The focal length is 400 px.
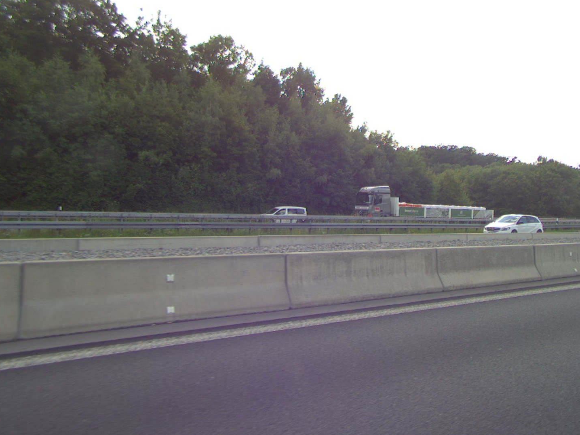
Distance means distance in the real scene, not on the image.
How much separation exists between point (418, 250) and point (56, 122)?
114 ft

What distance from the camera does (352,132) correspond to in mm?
52833

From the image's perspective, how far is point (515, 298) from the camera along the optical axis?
693 cm

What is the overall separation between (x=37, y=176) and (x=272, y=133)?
73.8 feet

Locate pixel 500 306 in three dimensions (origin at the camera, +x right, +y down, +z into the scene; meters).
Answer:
(3.45, 1.40, 6.33)

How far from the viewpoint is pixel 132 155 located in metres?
40.5

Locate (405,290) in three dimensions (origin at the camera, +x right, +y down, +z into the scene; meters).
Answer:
(2.23, 1.35, 7.57)

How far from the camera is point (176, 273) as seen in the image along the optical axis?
18.9ft

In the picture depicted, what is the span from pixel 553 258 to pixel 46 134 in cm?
3810

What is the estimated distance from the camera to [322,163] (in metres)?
45.1

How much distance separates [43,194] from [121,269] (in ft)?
110

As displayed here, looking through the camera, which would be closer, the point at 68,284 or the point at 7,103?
the point at 68,284

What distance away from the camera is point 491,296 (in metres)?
7.20

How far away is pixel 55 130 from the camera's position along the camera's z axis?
34.4 metres

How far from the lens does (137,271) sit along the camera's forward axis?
18.2 ft

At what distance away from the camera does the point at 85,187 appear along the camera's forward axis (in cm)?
3511

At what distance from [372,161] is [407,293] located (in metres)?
43.3

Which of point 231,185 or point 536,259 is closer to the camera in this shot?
point 536,259

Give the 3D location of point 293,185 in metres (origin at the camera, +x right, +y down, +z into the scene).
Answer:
(0.44, -3.39, 44.11)

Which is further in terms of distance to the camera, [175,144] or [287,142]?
[287,142]

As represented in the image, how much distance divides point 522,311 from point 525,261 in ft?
13.9

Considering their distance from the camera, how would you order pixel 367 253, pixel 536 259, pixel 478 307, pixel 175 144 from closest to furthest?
pixel 478 307
pixel 367 253
pixel 536 259
pixel 175 144

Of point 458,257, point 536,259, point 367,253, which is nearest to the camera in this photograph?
point 367,253
